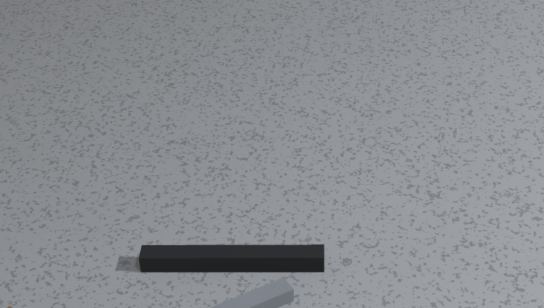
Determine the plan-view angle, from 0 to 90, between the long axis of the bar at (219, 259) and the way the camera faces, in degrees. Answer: about 87°
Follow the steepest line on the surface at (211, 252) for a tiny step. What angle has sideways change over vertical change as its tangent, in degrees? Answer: about 90°
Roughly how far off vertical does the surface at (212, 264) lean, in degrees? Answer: about 0°
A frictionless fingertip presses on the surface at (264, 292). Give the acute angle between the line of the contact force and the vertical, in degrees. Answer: about 0°
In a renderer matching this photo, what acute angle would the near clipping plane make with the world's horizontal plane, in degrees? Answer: about 55°
